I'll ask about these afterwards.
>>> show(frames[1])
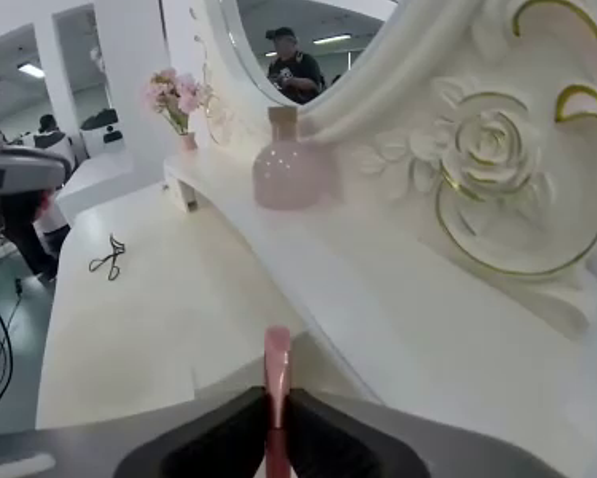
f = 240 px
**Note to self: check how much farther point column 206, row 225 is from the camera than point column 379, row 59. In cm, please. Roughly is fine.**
approx. 26 cm

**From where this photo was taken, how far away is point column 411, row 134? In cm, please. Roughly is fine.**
approx. 18 cm

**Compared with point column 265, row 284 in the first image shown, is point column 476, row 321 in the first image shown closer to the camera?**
yes

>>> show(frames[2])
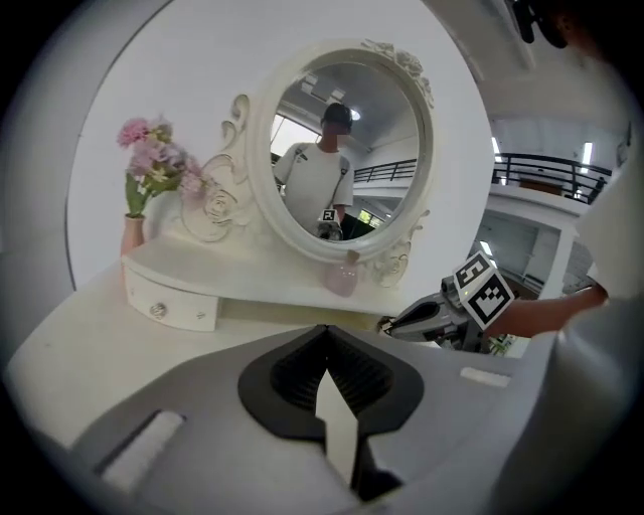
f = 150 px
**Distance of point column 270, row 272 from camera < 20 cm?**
no

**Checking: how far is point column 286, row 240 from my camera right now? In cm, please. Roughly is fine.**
approx. 32 cm

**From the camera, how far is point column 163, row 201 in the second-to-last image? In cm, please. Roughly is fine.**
approx. 54 cm

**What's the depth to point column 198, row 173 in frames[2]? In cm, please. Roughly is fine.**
approx. 19 cm

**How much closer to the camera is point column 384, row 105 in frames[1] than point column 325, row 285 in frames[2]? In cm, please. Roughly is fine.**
18 cm

